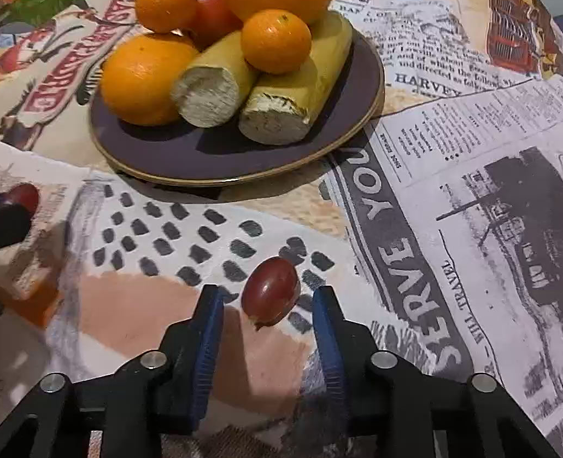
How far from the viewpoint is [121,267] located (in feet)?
0.482

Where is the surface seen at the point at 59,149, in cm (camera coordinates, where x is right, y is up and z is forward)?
(-15.4, 5.5, 19.5)

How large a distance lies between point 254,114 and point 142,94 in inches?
2.44

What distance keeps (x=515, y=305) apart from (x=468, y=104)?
12.9 cm

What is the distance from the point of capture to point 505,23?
0.237 metres

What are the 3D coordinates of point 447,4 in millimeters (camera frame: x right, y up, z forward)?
(165, 214, 245)

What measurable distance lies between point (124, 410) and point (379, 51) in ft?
0.850

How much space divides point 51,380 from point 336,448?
0.331 feet

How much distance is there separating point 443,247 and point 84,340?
0.553ft

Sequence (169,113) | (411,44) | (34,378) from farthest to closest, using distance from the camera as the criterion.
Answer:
(411,44), (169,113), (34,378)

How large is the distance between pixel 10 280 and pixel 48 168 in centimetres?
8.3

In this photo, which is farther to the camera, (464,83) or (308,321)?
(464,83)

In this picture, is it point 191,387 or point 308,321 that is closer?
point 191,387

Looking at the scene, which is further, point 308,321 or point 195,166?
point 195,166

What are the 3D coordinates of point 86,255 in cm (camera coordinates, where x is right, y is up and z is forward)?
(-9.9, -1.4, 15.2)

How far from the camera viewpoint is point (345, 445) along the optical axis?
109 millimetres

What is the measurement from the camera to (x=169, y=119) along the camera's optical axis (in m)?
0.176

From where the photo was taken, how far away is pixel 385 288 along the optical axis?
14.0 centimetres

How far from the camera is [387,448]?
0.172 ft

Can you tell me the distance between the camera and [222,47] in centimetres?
15.1

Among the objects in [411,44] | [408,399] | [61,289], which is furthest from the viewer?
[411,44]

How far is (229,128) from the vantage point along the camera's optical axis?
0.185m

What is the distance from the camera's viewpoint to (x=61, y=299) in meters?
0.138
